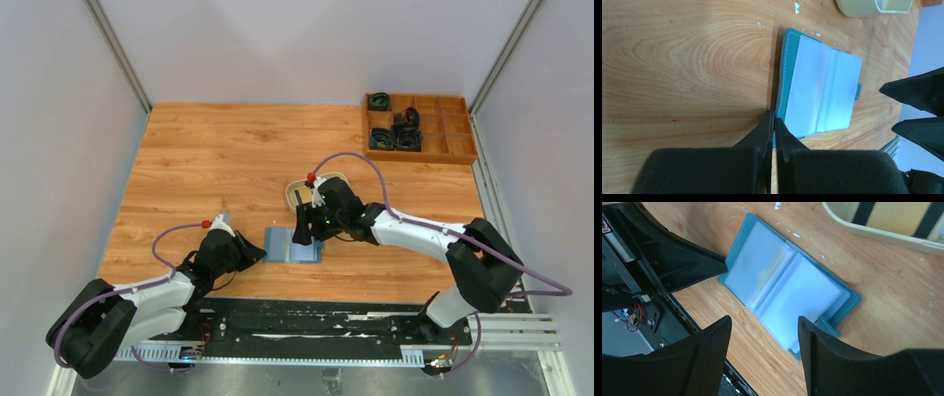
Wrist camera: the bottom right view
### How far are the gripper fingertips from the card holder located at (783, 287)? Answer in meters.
0.062 meters

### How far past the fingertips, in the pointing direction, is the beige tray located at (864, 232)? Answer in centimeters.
4.5 centimeters

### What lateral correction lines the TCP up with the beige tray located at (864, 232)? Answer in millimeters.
79 millimeters to the right

